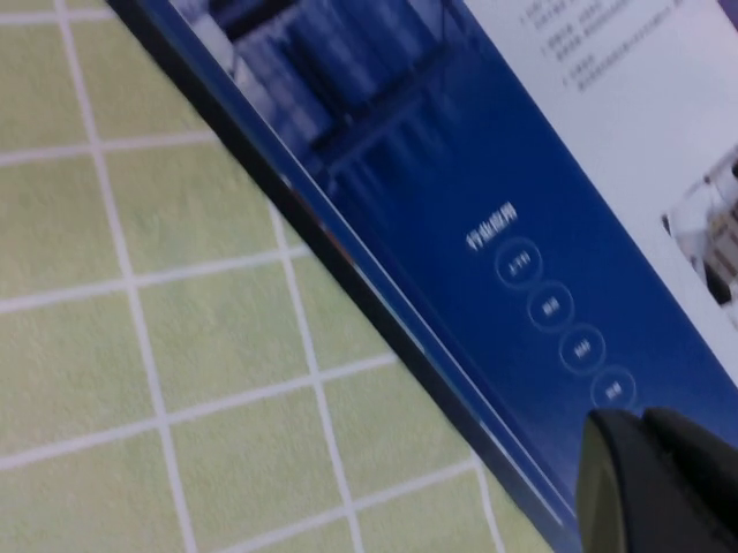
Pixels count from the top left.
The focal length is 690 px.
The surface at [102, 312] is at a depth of 205 mm.
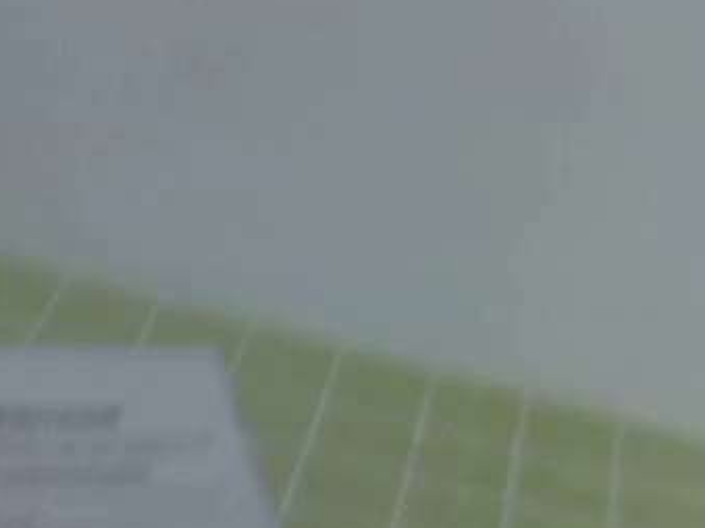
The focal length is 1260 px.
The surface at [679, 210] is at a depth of 587 mm.
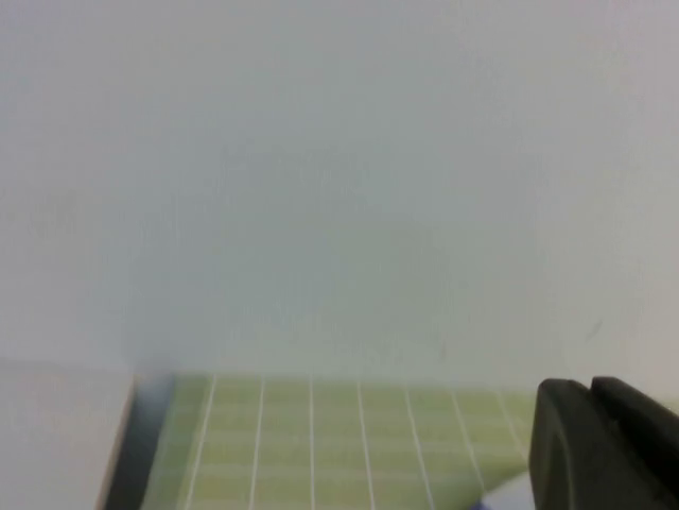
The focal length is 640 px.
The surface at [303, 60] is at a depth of 560 mm.
